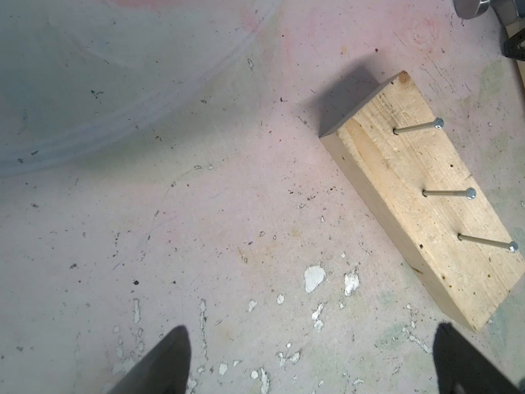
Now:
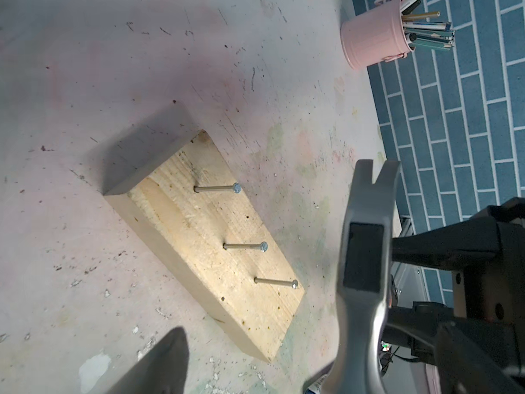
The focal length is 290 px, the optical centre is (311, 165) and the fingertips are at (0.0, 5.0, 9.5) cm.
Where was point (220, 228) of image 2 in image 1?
[419, 173]
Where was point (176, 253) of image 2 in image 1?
[376, 191]
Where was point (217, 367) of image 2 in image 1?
[414, 316]
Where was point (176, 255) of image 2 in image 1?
[376, 194]
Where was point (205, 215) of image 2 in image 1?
[404, 158]
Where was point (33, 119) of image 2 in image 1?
[275, 77]
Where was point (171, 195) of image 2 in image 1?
[371, 136]
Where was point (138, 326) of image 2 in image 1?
[345, 253]
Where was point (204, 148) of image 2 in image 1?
[404, 90]
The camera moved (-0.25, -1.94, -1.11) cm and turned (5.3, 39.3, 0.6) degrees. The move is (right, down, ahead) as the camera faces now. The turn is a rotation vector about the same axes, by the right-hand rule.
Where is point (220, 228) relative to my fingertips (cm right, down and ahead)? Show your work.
Match in image 1: (419, 173)
Lens distortion: small, but non-square pixels can throw off triangulation
Estimated depth ≈ 24.5 cm
Right of the camera ≈ -7.7 cm
Down from the camera ≈ 5.0 cm
From the fingertips = (right, down, depth) - fingertips = (-7.7, 5.0, 24.5) - (0.0, 5.0, 9.5) = (-7.7, 0.0, 15.0) cm
Between the fingers? no
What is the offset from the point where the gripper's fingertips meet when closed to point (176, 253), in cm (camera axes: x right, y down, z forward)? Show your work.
Match in image 1: (376, 191)
Lens distortion: small, but non-square pixels can throw off triangulation
Estimated depth ≈ 21.5 cm
Right of the camera ≈ -10.0 cm
Down from the camera ≈ 6.1 cm
From the fingertips = (right, down, depth) - fingertips = (-10.0, 6.1, 21.5) - (0.0, 5.0, 9.5) = (-10.0, 1.1, 12.0) cm
Between the fingers? no
